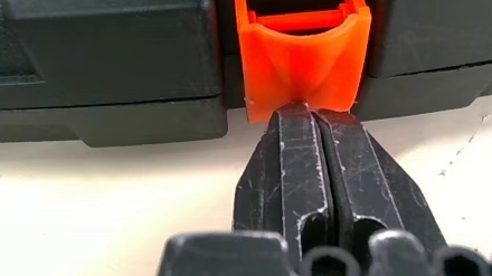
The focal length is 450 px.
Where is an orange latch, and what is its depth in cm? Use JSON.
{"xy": [301, 57], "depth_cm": 9.3}
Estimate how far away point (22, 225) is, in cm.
11.5
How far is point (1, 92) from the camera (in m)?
0.10
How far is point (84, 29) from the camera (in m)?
0.09
